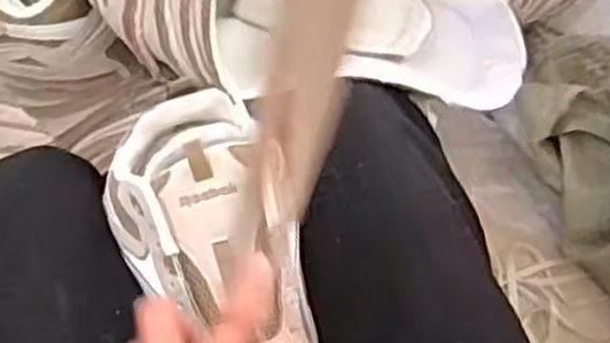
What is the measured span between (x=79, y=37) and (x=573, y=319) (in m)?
0.581

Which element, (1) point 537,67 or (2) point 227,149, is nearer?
(2) point 227,149

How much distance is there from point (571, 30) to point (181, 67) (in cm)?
56.5

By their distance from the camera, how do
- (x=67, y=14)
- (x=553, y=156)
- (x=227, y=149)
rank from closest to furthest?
1. (x=227, y=149)
2. (x=67, y=14)
3. (x=553, y=156)

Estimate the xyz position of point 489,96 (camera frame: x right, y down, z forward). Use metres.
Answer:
(0.126, -0.051, 0.589)

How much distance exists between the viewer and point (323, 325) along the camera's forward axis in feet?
1.612

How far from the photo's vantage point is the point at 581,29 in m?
0.948

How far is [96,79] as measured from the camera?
60.5cm

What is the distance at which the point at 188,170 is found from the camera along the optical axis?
18.26 inches

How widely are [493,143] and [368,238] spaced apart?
1.411 ft

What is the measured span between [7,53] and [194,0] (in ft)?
0.552

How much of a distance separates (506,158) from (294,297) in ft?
1.581

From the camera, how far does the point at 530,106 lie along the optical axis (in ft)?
2.927

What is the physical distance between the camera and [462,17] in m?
0.606

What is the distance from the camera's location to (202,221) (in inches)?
17.82

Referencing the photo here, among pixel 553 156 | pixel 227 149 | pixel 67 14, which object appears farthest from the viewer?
pixel 553 156

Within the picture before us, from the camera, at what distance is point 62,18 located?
57.4 centimetres

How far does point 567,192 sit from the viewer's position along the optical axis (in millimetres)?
878

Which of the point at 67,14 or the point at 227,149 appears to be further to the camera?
the point at 67,14

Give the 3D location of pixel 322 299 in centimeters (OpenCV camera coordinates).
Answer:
(1.0, 7.8, 49.3)

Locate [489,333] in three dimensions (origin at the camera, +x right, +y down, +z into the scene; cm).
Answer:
(10.6, 9.5, 48.6)

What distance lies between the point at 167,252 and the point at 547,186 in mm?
545
